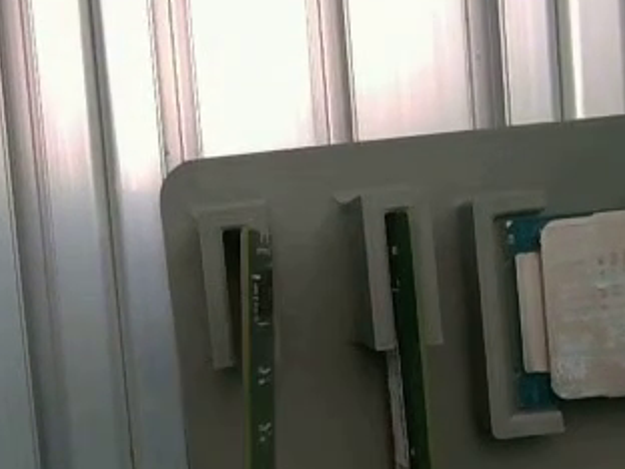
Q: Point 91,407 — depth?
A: 19.8 centimeters
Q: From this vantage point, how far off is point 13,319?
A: 19.7 centimeters
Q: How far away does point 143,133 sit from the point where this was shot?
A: 20.4 centimeters
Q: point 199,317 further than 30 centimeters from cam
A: nope
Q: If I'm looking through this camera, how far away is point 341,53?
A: 21.2 centimeters
